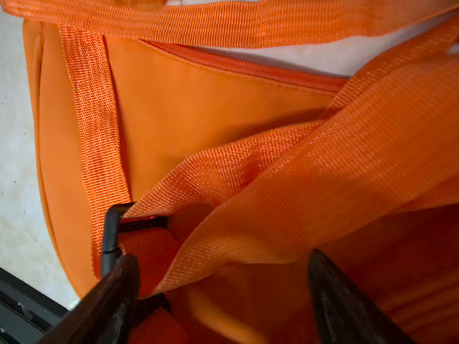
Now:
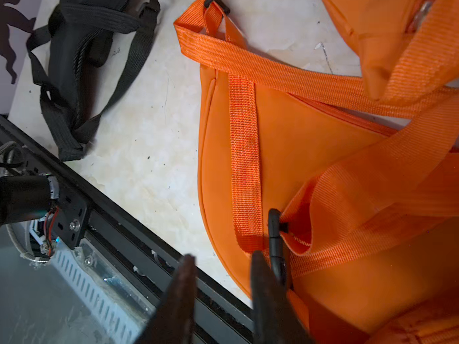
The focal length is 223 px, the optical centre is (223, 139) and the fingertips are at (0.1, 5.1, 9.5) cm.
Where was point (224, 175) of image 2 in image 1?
[73, 173]
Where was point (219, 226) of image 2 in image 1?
[73, 247]
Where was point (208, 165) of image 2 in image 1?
[49, 162]
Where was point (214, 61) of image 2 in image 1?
[32, 9]
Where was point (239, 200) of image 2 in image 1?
[98, 204]
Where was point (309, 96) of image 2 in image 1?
[167, 39]
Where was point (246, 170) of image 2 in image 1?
[103, 158]
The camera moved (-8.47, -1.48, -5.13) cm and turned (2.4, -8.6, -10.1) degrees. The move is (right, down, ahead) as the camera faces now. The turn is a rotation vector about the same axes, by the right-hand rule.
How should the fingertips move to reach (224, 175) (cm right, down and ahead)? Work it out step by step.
Same point in image 1: (73, 173)
Lens distortion: small
Without the rotation = (73, 173) rotated by (-2.4, 8.6, 10.1) degrees = (113, 157)
Shift in x = 113 - 224 = -111 px
Pixels from centre = 113 - 223 = -110 px
Depth = (focal length * move right - pixels from centre * move ahead) / shift = (223 * (-8.47) - (-110) * (-5.13)) / (-111) = (-1888.81 - 564.3) / (-111) = -2453.11 / (-111) = 22.1 cm
Right of the camera: about 0.1 cm
Down from the camera: about 3.4 cm
Offset = (right, down, depth) - fingertips = (0.1, 3.4, 22.1) - (0.1, 5.1, 9.5) = (0.0, -1.7, 12.6) cm
Between the fingers? no
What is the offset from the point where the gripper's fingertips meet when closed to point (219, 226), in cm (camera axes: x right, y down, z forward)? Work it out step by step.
Same point in image 1: (73, 247)
Lens distortion: small
Without the rotation = (73, 247) rotated by (-2.4, 8.6, 10.1) degrees = (100, 225)
Shift in x = 100 - 219 = -119 px
Pixels from centre = 100 - 223 = -123 px
Depth = (focal length * move right - pixels from centre * move ahead) / shift = (223 * (-8.47) - (-123) * (-5.13)) / (-119) = (-1888.81 - 630.99) / (-119) = -2519.8 / (-119) = 21.2 cm
Right of the camera: about -0.3 cm
Down from the camera: about 7.7 cm
Offset = (right, down, depth) - fingertips = (-0.3, 7.7, 21.2) - (0.1, 5.1, 9.5) = (-0.4, 2.6, 11.7) cm
Between the fingers? no
